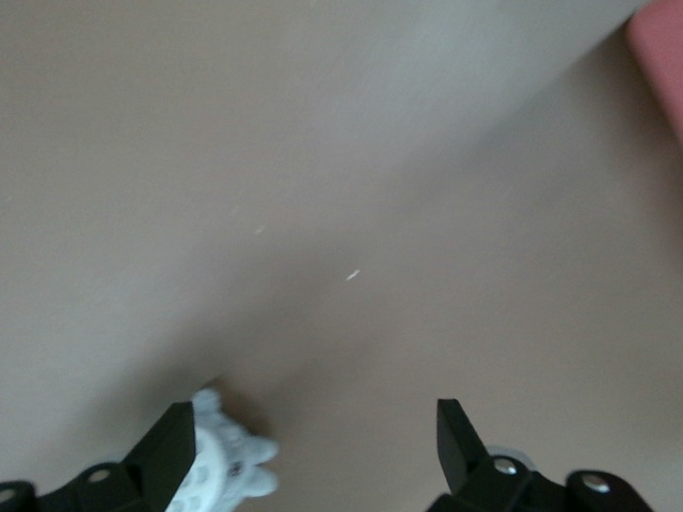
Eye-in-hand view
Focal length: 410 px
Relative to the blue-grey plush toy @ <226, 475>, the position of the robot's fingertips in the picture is higher.
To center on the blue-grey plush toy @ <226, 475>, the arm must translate left.
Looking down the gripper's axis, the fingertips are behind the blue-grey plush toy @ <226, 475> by 13.9 centimeters.
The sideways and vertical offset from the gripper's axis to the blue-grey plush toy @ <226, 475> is 7.8 centimeters left and 12.5 centimeters down.
